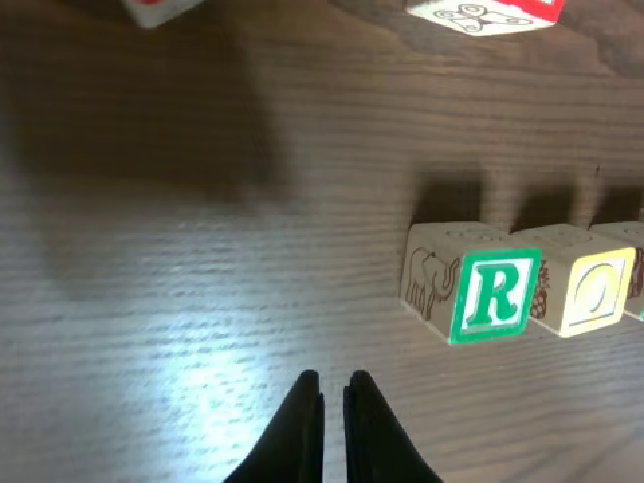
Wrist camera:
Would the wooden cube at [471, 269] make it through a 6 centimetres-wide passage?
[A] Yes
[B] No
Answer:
A
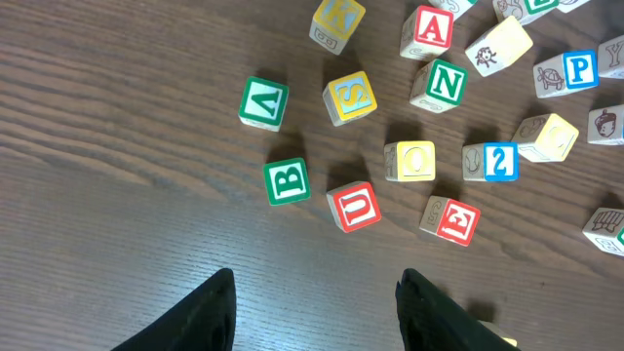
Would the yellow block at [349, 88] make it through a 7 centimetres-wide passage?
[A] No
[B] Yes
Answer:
B
